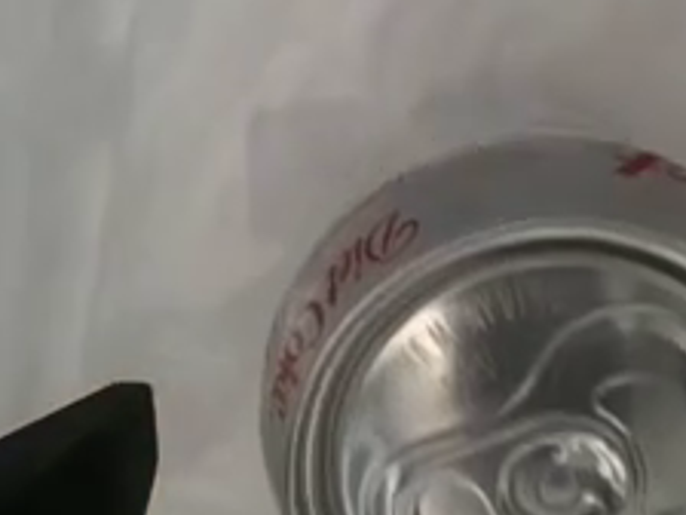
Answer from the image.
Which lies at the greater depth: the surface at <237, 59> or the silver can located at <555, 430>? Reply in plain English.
The surface at <237, 59> is more distant.
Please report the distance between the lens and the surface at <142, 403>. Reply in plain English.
That's 107 mm.
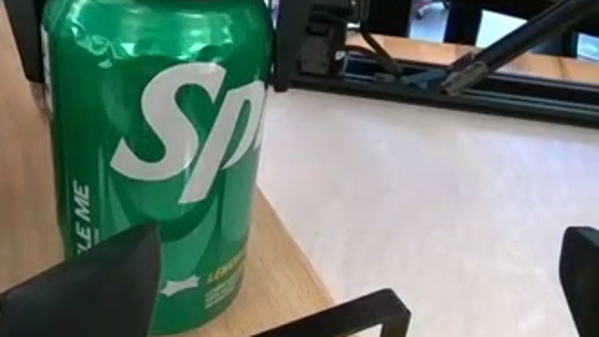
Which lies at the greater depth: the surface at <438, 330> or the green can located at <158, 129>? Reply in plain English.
The surface at <438, 330> is more distant.
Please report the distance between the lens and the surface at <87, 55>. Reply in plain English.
That's 144 mm.
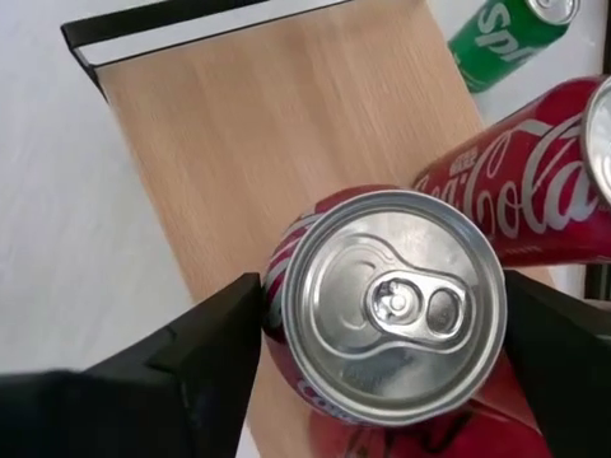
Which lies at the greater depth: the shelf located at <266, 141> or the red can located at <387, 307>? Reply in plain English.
The shelf is more distant.
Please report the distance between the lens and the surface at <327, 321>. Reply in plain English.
That's 96 mm.
